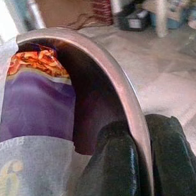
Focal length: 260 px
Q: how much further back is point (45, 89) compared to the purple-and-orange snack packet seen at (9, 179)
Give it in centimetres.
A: 2.0cm
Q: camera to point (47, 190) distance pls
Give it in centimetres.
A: 9.2cm
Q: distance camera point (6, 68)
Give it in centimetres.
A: 12.3cm
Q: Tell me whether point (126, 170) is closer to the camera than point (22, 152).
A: yep
